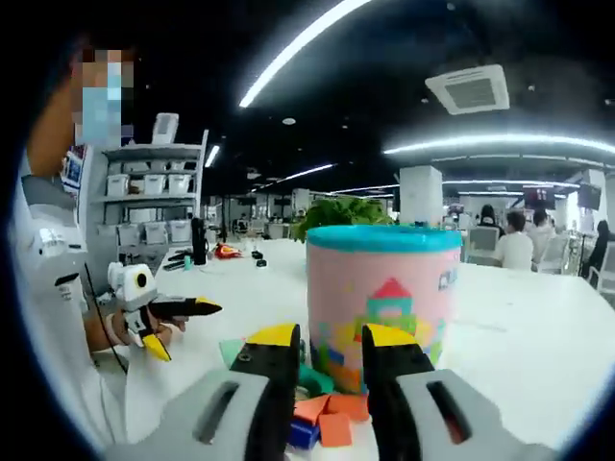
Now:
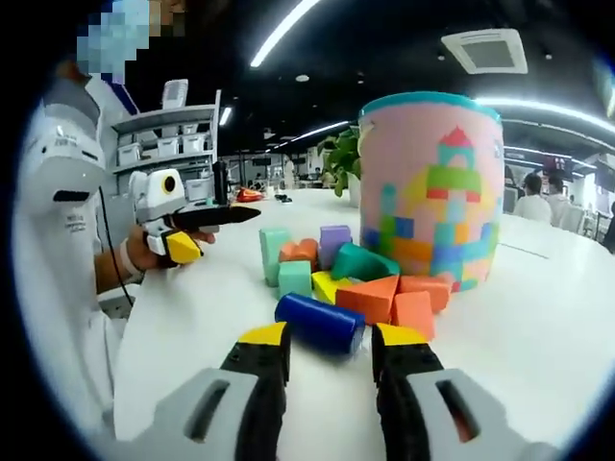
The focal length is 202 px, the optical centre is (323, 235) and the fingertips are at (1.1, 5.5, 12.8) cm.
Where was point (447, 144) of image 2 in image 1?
[378, 297]
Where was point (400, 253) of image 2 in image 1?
[335, 373]
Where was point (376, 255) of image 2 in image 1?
[314, 374]
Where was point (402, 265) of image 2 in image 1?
[336, 383]
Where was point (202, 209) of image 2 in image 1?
[172, 302]
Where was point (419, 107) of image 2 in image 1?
[355, 254]
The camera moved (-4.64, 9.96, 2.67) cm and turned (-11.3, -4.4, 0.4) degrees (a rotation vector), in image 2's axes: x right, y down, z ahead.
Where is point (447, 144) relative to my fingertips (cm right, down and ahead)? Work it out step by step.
Same point in image 1: (378, 297)
Lens distortion: too large to triangulate
Depth: about 14.0 cm
Right of the camera: about 10.9 cm
Down from the camera: about -8.0 cm
Offset = (right, down, depth) - fingertips = (10.9, -8.0, 14.0) - (1.1, 5.5, 12.8) = (9.8, -13.5, 1.2) cm
If I closed now, would that point be between the fingertips? no
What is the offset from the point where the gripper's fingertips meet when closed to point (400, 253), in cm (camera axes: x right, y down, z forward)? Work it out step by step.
Same point in image 1: (335, 373)
Lens distortion: too large to triangulate
Depth: about 19.0 cm
Right of the camera: about 7.6 cm
Down from the camera: about 1.8 cm
Offset = (right, down, depth) - fingertips = (7.6, 1.8, 19.0) - (1.1, 5.5, 12.8) = (6.5, -3.7, 6.2) cm
If I closed now, would that point be between the fingertips? no
